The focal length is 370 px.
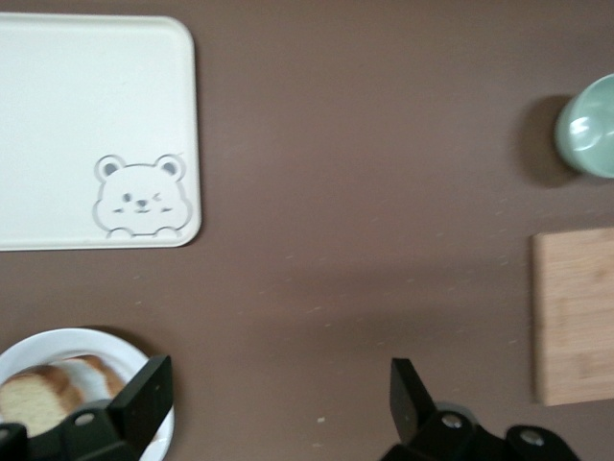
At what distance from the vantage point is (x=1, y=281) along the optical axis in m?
0.454

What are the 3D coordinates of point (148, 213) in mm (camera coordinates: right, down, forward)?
(-198, -23, 454)

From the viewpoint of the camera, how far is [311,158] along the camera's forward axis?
466 millimetres

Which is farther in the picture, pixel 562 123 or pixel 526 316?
pixel 526 316

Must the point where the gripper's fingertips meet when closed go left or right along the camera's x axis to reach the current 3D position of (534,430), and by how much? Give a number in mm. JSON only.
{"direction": "right", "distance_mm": 70}

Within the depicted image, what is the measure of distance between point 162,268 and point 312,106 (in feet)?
0.906

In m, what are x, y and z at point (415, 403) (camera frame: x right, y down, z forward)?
(0.033, 0.053, 0.114)

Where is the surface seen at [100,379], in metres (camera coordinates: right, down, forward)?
(-0.253, 0.178, 0.444)

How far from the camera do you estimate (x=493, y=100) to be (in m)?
0.475

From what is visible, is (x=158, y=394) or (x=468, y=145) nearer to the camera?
(x=158, y=394)

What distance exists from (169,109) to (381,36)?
0.276 metres

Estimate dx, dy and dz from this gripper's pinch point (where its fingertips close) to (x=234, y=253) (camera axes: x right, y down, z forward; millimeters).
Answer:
(-84, -33, 306)

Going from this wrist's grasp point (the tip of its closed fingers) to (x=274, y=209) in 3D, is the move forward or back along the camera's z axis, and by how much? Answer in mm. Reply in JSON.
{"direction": "forward", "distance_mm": 305}

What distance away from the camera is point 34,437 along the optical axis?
10.6 cm

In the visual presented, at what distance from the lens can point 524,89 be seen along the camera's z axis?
0.477 metres

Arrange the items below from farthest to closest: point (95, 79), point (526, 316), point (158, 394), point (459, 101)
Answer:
point (526, 316), point (459, 101), point (95, 79), point (158, 394)

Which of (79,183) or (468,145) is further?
(468,145)

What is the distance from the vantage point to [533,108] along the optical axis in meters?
0.480

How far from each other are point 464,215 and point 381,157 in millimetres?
135

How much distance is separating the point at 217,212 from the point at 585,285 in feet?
1.623

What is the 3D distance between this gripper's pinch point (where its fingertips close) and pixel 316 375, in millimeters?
354

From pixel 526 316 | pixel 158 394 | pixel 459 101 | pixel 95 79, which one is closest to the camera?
pixel 158 394

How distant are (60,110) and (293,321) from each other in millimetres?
381

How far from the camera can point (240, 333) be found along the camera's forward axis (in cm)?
48.0

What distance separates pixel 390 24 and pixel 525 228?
31.7 centimetres

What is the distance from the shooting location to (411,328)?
0.496m

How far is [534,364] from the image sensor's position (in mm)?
513
